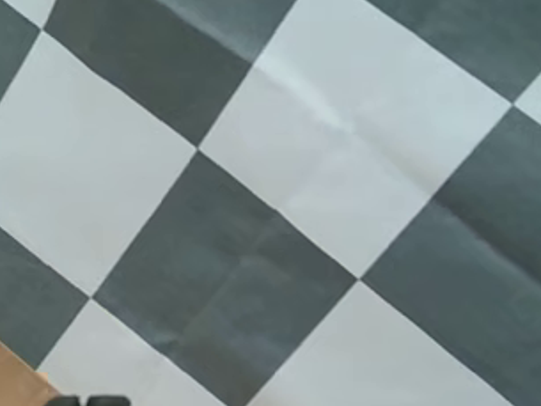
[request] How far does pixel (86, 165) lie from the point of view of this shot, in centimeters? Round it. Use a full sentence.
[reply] In this image, the depth of pixel (86, 165) is roughly 54 cm.
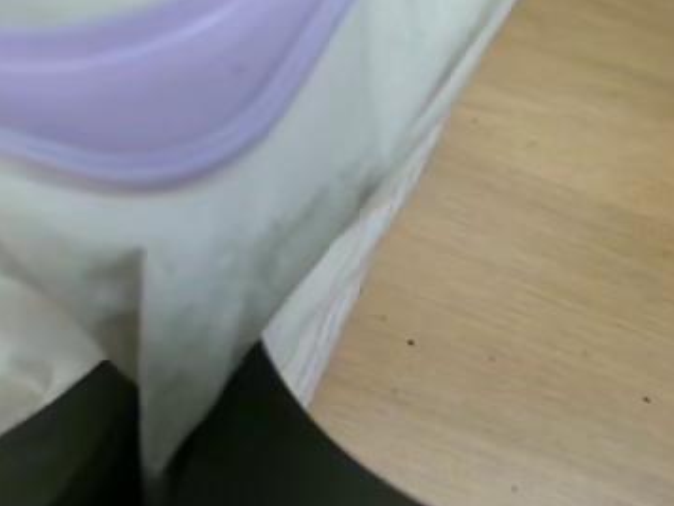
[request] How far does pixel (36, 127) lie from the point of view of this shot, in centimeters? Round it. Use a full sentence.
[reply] In this image, the depth of pixel (36, 127) is roughly 16 cm.
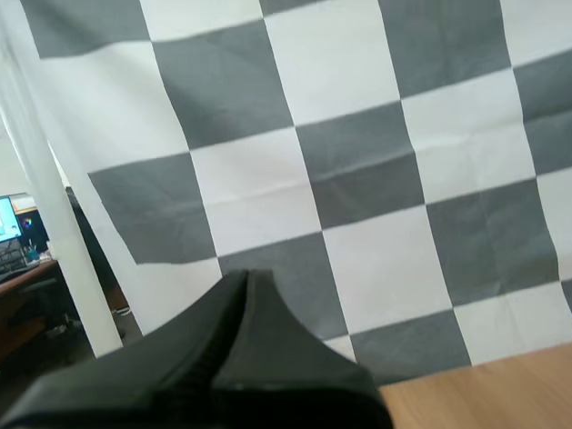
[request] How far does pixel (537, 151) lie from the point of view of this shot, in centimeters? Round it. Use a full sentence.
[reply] In this image, the depth of pixel (537, 151) is roughly 48 cm.
